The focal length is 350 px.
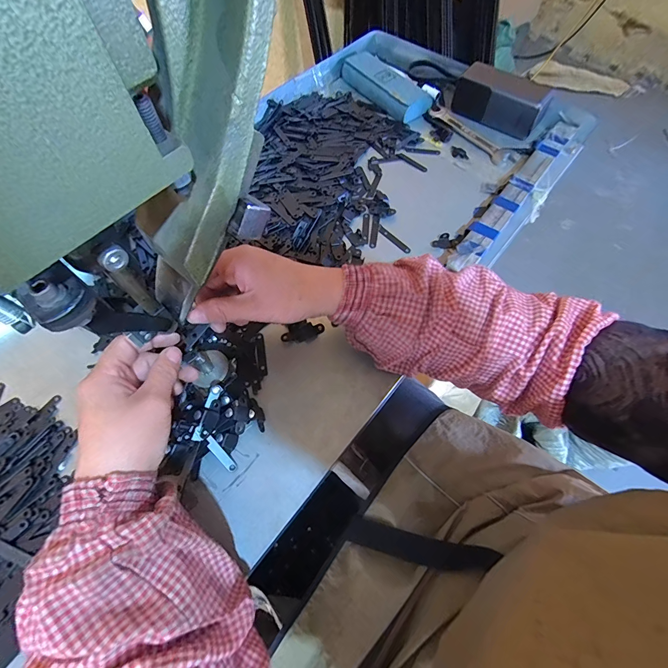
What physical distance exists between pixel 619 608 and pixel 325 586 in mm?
369

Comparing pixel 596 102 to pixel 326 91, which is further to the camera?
pixel 596 102

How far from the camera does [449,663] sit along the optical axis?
0.283m

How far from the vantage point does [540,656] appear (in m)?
0.208

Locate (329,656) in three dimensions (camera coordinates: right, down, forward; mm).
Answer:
(-6, 383, 412)

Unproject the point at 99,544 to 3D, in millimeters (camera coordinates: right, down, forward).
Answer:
(-138, 124, 204)

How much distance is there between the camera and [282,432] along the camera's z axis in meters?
0.334

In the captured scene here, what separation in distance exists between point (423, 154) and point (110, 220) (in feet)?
1.565

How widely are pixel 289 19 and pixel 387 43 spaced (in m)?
0.914

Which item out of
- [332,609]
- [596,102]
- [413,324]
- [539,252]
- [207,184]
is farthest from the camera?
[596,102]

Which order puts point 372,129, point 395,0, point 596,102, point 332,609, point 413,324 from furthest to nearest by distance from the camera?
point 596,102 > point 395,0 > point 372,129 > point 332,609 > point 413,324

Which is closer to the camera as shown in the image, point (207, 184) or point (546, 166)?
point (207, 184)

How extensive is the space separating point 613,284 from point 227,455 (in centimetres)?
183.6

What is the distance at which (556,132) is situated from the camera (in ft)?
1.621

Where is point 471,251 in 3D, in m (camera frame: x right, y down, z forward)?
(0.159, -0.095, 0.400)

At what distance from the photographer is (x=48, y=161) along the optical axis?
0.116 metres

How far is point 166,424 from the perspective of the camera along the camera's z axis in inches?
10.12

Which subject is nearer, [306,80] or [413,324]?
[413,324]

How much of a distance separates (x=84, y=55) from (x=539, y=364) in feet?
1.142

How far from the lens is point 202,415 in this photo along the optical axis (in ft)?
0.992

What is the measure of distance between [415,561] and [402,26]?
165.3cm

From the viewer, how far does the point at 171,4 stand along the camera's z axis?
14.0cm

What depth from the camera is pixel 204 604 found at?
0.220 m
